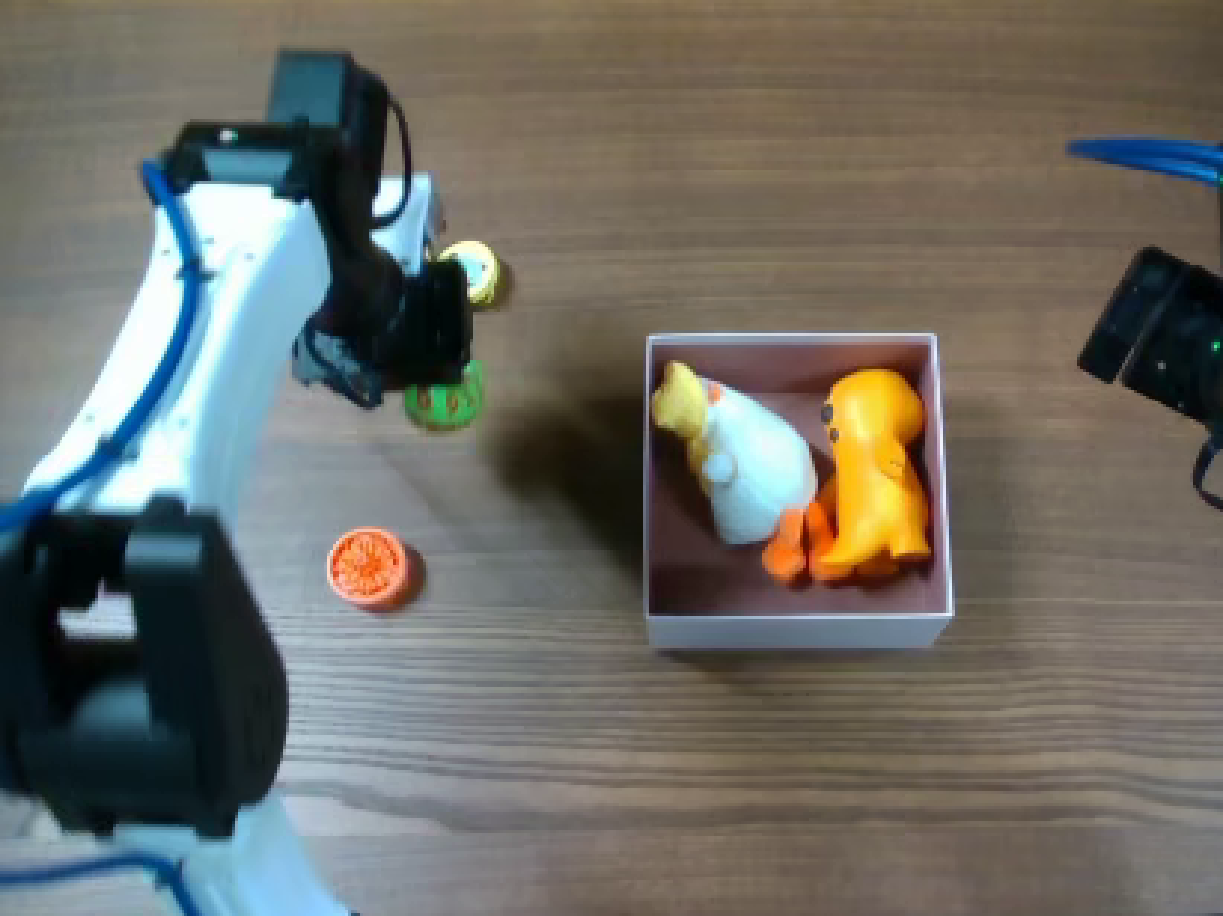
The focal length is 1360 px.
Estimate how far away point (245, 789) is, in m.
0.500
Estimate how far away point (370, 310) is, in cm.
71.4
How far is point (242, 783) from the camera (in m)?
0.497
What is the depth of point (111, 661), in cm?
49.7
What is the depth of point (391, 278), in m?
0.724
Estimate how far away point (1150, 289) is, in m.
0.674
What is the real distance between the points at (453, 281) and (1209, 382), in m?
0.411
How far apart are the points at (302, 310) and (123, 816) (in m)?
0.222
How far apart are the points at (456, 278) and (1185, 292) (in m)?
0.394
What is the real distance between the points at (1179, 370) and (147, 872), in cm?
51.7
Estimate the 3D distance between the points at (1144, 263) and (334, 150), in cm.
39.1
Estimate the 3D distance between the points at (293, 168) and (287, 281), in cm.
5.6
